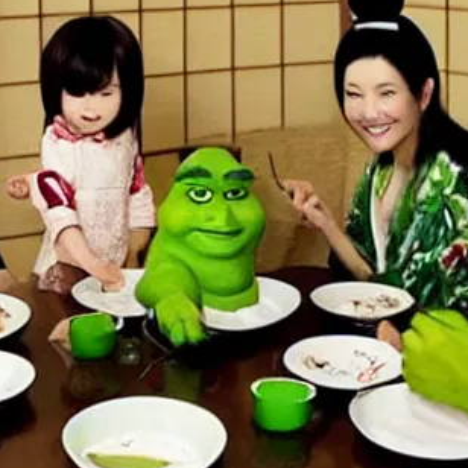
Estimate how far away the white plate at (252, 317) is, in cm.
203.5
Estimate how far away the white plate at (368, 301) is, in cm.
216.2
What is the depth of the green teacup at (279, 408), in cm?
162.0
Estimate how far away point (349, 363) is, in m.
1.854
